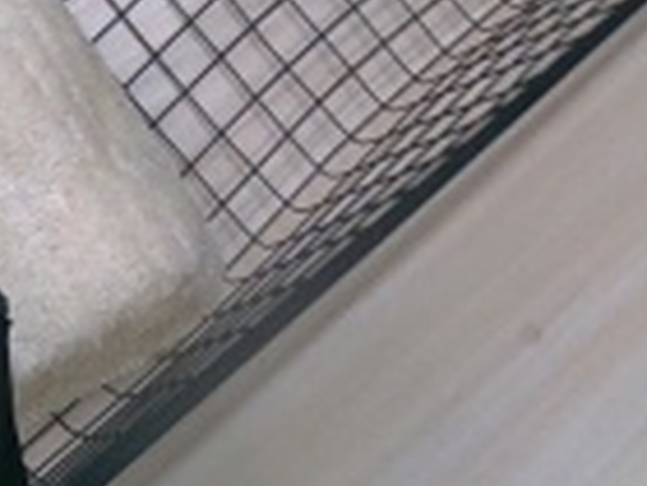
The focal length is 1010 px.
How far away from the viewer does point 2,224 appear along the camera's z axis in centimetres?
17.2

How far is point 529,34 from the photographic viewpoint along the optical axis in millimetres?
282

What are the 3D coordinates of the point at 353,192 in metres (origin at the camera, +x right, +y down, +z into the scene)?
(0.007, -0.013, 0.262)

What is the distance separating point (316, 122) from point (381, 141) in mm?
18

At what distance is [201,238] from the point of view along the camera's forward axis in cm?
18.7

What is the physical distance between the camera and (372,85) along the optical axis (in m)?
0.274

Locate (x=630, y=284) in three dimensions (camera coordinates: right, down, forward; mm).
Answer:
(88, 12, 295)

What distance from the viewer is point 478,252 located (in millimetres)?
278

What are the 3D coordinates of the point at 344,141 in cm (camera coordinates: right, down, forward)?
(0.5, -2.6, 26.4)

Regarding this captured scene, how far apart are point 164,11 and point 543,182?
0.380 feet

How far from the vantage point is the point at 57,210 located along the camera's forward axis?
17.3cm

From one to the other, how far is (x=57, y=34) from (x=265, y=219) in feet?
0.270

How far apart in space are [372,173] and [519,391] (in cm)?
7.2

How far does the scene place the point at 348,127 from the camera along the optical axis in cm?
26.9

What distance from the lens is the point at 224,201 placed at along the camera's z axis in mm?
251

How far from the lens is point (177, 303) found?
0.592 feet
